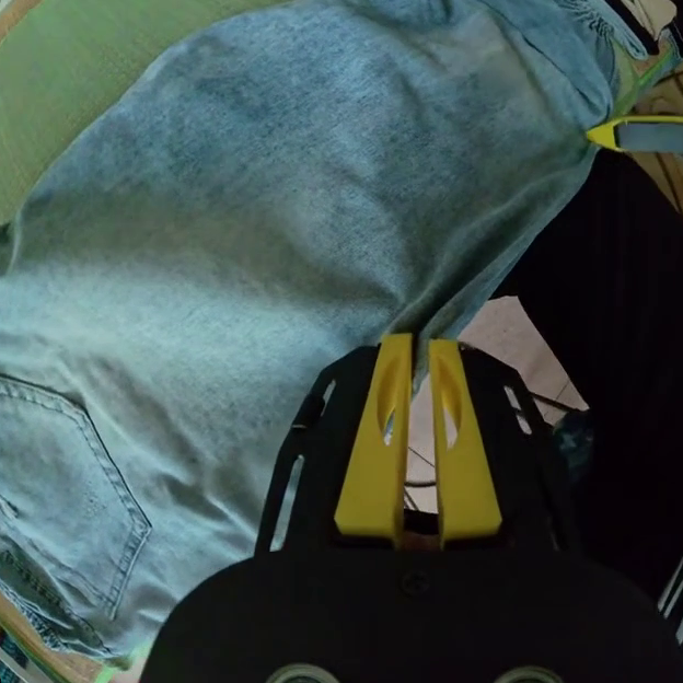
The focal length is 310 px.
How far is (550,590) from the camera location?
0.114 ft

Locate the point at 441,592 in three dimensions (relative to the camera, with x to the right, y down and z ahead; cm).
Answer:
(1.5, 4.5, 4.1)

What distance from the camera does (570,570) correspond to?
0.036m

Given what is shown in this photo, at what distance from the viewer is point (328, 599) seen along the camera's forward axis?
0.147 feet

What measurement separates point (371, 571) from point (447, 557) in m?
0.015

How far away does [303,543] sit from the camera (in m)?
0.060

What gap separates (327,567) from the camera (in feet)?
0.164

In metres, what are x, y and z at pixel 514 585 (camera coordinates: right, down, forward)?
(0.028, 0.045, 0.038)

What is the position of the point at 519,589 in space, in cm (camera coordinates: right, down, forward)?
(2.9, 4.5, 3.7)

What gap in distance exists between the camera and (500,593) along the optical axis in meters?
0.038

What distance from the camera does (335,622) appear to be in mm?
41

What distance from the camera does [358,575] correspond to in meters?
0.048

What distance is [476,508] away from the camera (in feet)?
0.193

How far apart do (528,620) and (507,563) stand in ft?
0.040
